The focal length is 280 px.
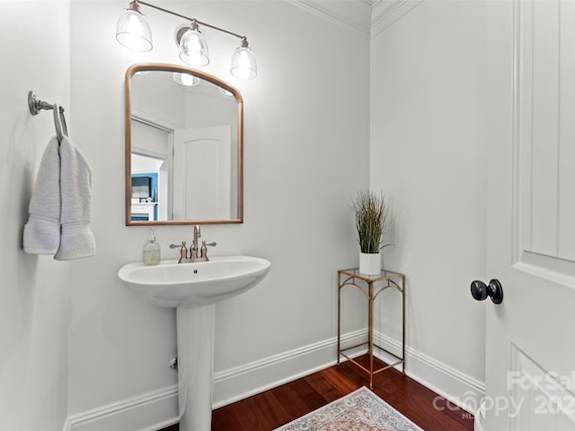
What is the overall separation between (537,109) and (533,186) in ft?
0.52

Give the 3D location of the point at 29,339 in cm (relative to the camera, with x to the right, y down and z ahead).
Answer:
(-74, 36, 81)

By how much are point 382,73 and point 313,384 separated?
2187 mm

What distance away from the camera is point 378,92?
2112mm

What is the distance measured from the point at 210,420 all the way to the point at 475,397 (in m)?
1.36

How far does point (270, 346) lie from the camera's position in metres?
1.75

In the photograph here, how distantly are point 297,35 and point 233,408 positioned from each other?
2.29m

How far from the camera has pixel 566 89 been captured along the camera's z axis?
52 cm

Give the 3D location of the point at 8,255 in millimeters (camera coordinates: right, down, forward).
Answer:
(-658, 95, 671)

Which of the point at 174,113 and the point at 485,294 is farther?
the point at 174,113

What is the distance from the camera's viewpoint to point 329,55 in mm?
1988

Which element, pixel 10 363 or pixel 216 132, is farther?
pixel 216 132

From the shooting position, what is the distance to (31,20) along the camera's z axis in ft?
2.65

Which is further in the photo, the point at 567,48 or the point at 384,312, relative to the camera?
the point at 384,312

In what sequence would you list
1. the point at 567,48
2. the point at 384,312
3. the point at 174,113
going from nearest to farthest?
the point at 567,48 → the point at 174,113 → the point at 384,312

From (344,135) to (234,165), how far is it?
2.86 ft

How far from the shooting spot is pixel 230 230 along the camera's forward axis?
5.33 feet

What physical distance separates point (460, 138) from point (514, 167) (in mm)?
1063

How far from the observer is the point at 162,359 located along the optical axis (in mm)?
1444

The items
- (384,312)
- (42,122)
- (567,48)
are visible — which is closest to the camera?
(567,48)

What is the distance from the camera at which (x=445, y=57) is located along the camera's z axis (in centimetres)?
166

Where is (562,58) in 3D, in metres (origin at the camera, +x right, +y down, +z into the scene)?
(0.51, -0.29, 0.53)

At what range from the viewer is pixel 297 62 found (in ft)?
6.10
